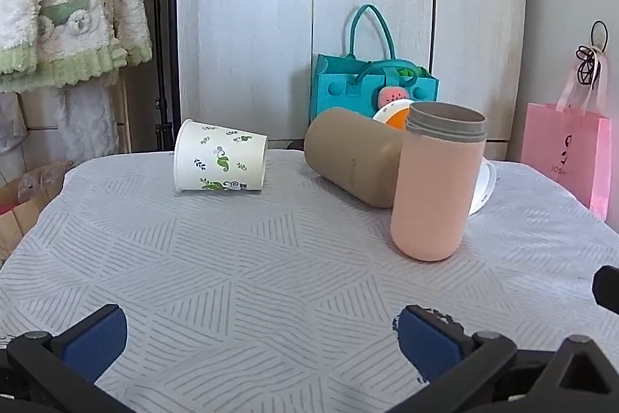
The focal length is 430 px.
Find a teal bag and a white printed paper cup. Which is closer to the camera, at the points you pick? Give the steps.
Teal bag: pixel (345, 82), depth: about 87.7 cm
White printed paper cup: pixel (213, 159), depth: about 37.6 cm
Compare the depths: 37.6 < 87.7
Closer: white printed paper cup
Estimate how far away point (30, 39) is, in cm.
55.9
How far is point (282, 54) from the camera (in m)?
1.03
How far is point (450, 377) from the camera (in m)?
0.07
